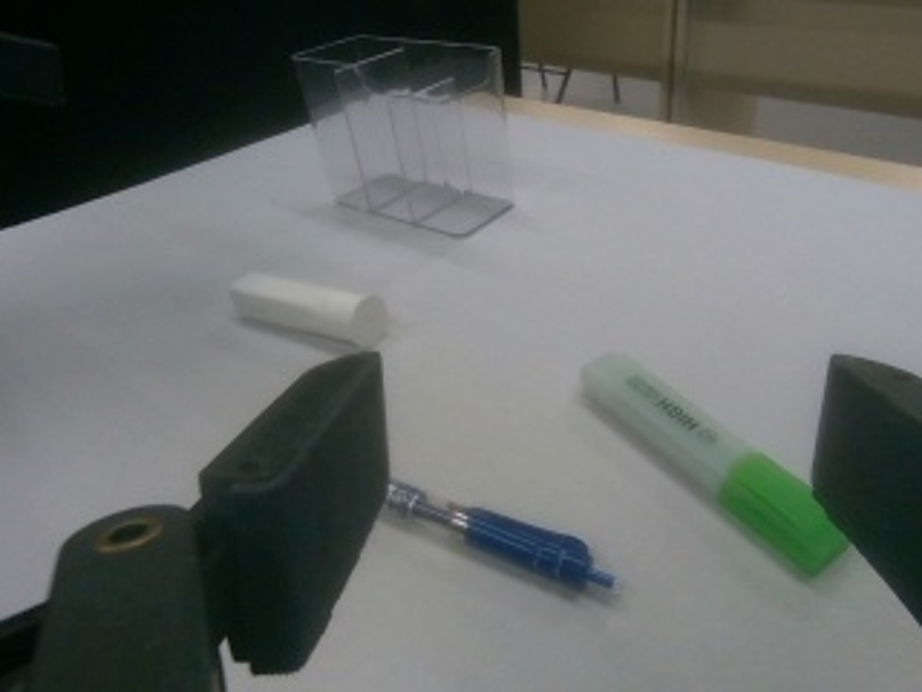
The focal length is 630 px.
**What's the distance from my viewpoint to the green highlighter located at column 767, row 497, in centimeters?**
20.7 centimeters.

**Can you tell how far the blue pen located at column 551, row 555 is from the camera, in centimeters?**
19.9 centimeters.

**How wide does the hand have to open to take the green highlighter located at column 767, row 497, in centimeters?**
2.1 centimeters.

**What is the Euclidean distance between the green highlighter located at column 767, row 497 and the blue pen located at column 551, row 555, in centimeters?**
7.4 centimeters.

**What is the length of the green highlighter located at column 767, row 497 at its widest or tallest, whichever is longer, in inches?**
4.7 inches.

